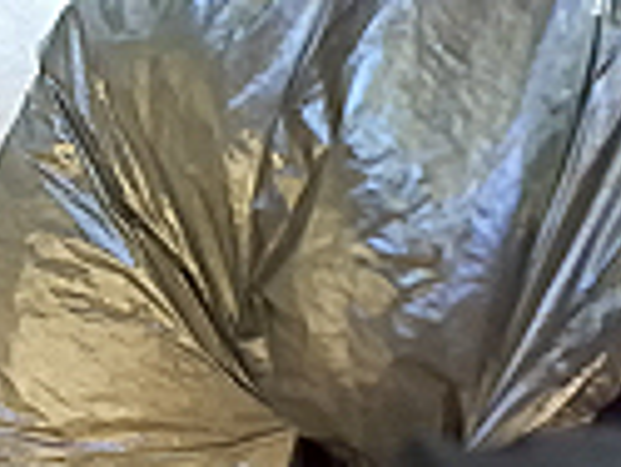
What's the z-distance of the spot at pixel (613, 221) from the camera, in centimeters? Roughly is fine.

14

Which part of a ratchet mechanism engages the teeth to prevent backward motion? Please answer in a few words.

The pawl

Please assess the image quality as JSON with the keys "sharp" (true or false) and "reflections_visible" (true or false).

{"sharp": false, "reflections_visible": true}

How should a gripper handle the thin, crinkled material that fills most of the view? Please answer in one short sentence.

It should pinch a gathered fold gently and lift slowly to avoid tearing the material.

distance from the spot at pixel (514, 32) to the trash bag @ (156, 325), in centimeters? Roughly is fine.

13

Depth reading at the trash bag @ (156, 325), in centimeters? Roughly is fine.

13

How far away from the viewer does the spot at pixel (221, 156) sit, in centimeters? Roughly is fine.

13

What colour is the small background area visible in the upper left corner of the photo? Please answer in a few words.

White or very pale grey

